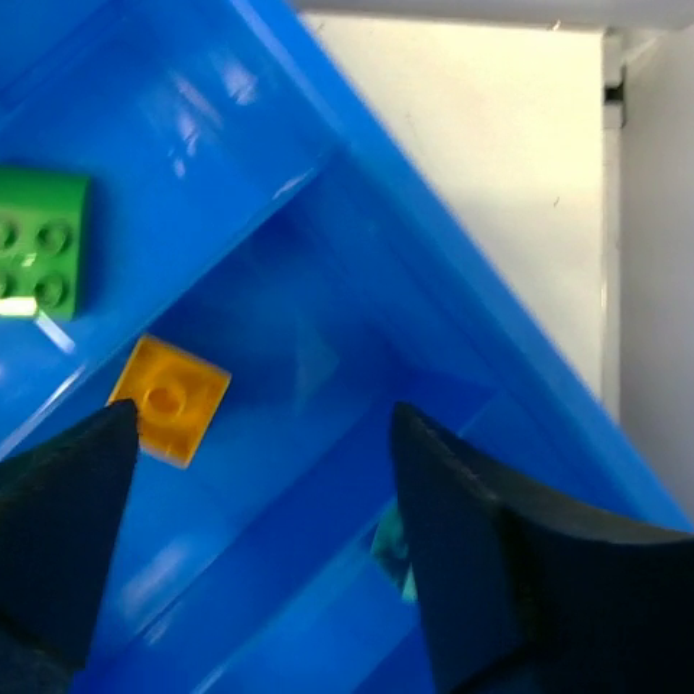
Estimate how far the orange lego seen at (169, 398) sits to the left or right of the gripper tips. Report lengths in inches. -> 1.2 in left
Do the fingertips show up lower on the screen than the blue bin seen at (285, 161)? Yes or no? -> yes
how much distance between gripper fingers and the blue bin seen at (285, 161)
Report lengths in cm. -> around 7.4 cm
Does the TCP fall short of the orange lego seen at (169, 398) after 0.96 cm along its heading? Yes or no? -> yes
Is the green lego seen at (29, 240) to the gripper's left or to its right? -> left
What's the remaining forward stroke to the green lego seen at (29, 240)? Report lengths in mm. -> around 52 mm
